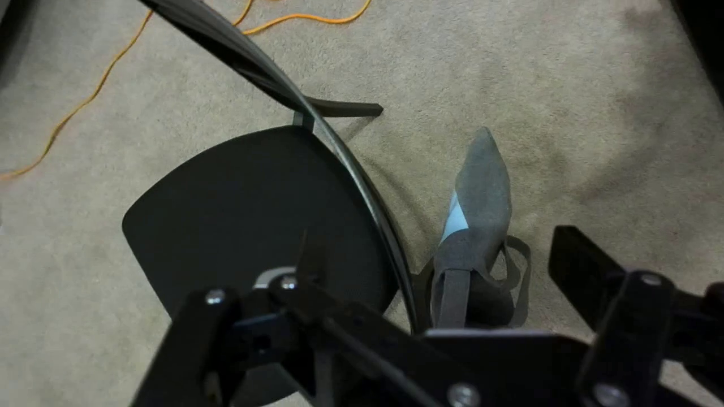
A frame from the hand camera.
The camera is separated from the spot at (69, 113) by 53.6 in.
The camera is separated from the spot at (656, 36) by 35.9 in.
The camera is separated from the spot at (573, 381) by 3.2 in.
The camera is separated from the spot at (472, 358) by 3.5 in.
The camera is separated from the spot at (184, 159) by 50.0 in.
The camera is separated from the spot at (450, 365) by 3.0 in.
